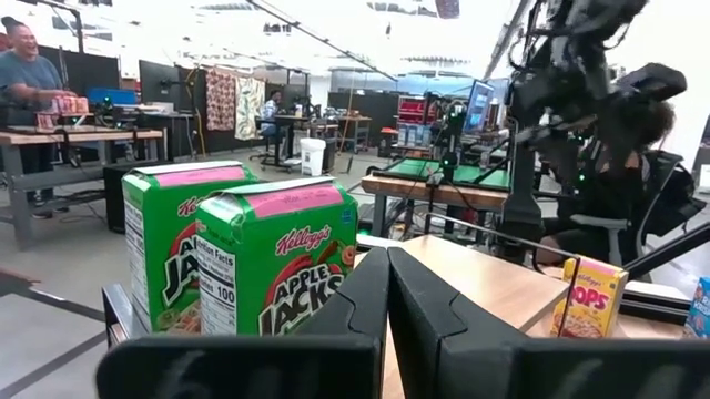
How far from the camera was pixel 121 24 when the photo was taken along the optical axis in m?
4.451

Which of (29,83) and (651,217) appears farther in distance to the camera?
(29,83)

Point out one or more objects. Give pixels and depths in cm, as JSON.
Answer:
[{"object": "green boxes", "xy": [277, 261], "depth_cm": 16.8}]

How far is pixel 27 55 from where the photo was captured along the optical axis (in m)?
2.875

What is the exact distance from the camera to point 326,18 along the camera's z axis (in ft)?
16.608

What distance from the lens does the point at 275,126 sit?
560.1cm

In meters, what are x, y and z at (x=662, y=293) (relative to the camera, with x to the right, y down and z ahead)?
(0.608, 0.180, 0.708)

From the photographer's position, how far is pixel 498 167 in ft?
6.778

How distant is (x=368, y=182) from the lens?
187.5 cm

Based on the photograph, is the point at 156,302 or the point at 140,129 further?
the point at 140,129

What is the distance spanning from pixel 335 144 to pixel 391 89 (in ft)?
3.932

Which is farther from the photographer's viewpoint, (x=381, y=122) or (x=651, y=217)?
(x=381, y=122)

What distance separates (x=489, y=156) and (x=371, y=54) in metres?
3.488

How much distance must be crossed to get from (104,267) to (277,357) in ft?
9.586

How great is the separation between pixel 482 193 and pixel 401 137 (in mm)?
663

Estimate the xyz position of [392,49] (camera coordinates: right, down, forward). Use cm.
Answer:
(48.6, -215.2, 501.2)

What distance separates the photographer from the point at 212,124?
5060 mm

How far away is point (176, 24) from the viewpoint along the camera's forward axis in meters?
4.834
